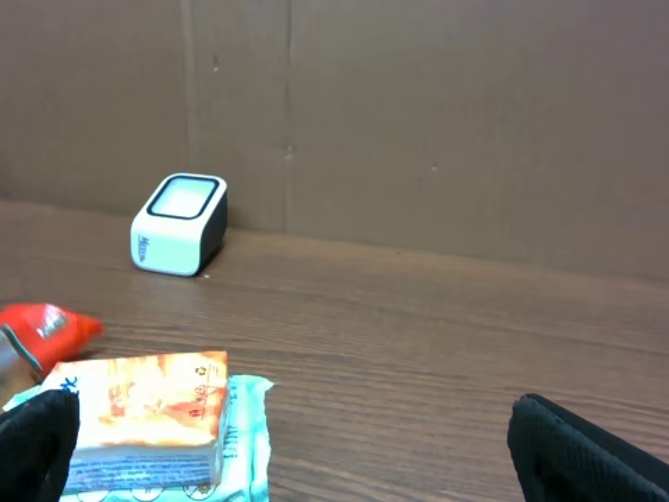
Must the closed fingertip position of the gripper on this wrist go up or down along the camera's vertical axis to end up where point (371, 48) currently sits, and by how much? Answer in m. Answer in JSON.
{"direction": "up", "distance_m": 0.275}

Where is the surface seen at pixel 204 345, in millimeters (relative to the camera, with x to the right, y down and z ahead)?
(-120, 87, 408)

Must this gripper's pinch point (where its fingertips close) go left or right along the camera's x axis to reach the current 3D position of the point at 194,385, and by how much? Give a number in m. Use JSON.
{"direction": "left", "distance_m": 0.047}

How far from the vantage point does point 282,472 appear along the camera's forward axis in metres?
0.29

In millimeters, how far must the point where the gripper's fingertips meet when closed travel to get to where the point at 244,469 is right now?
97

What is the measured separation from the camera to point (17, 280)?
1.589ft

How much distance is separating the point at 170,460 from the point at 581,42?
56.1cm

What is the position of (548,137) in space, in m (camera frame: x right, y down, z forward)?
(0.248, -0.133, 0.548)

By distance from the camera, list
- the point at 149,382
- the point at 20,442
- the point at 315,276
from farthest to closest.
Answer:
the point at 315,276, the point at 149,382, the point at 20,442

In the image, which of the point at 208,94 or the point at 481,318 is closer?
the point at 481,318

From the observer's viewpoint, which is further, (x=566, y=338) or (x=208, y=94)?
(x=208, y=94)

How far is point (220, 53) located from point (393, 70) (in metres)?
0.22

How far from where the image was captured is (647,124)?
1.730ft

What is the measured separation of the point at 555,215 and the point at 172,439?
0.55m

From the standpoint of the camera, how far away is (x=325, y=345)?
42.3 centimetres

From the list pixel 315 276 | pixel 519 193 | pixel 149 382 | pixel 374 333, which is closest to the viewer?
pixel 149 382

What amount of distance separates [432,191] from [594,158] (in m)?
0.18

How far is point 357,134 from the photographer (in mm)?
584

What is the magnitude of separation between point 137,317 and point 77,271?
14.0 centimetres

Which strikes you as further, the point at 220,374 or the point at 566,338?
the point at 566,338

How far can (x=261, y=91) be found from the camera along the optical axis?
0.58 m

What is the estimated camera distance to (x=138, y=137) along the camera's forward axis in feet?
2.09

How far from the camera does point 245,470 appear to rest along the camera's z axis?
17.3 cm

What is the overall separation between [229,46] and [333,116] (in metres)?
0.16

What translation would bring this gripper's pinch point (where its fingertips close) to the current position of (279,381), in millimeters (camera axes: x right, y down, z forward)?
(-38, 74, 279)

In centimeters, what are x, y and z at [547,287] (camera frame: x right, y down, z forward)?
(25.0, 4.4, 55.6)

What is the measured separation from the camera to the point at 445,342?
443 millimetres
